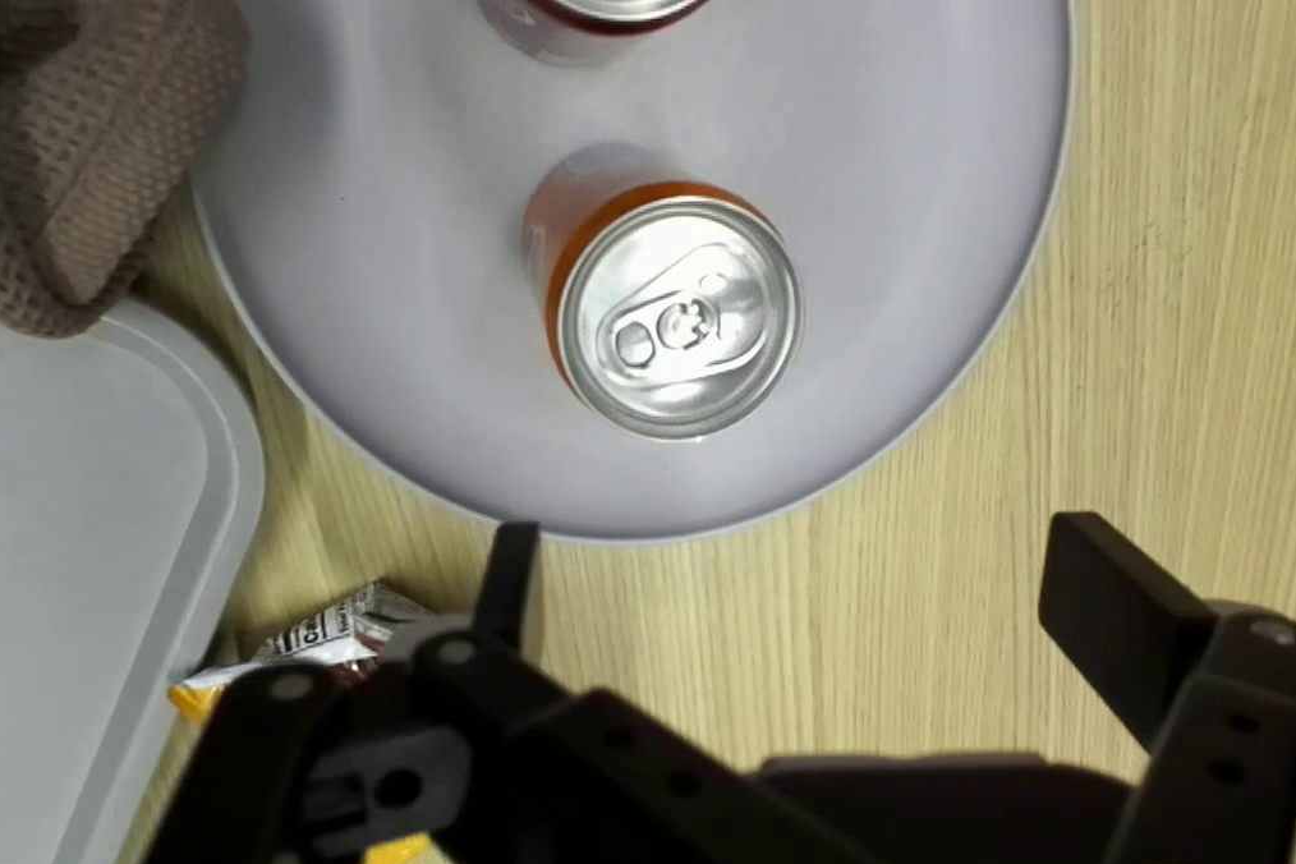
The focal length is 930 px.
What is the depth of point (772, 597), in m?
0.357
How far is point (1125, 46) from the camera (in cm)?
30.2
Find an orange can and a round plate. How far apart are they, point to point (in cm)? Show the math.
Orange can: pixel (657, 260), depth ≈ 19.6 cm
Round plate: pixel (873, 113), depth ≈ 29.3 cm
Offset across the image ≈ 9.8 cm
Depth offset = 29.3 − 19.6 = 9.7 cm
Straight-line distance = √(offset across the image² + depth offset²) = √(9.8² + 9.7²) = 13.8 cm
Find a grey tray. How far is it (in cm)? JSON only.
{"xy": [27, 474], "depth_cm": 29.0}
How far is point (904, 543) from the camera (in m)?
0.358
